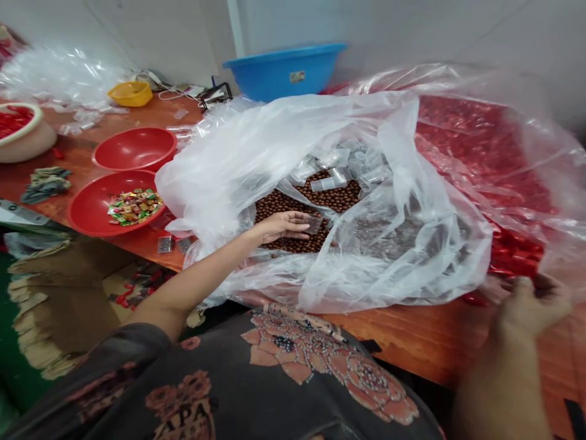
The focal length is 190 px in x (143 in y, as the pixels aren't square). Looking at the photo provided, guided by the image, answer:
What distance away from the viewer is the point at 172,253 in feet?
1.434

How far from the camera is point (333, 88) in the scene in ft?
1.959

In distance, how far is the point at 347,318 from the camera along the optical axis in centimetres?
39.8

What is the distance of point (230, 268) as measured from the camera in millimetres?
343

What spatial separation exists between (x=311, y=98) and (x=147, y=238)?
0.548 metres

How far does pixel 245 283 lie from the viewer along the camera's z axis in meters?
0.363

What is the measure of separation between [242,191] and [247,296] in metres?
0.280

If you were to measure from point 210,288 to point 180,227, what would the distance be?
0.171 meters

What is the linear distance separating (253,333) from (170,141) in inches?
28.22

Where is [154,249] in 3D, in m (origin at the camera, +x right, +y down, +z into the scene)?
(-0.354, 0.100, 0.439)

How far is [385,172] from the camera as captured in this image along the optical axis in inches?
18.14

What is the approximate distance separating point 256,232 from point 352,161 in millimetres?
312

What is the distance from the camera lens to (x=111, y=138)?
20.13 inches

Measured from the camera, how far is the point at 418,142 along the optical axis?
49.8 cm

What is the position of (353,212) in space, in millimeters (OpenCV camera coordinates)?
(120, -20, 414)

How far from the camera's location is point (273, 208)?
484 mm

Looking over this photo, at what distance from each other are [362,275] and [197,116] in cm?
91.4

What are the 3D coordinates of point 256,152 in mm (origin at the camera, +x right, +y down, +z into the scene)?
(-67, -158, 331)
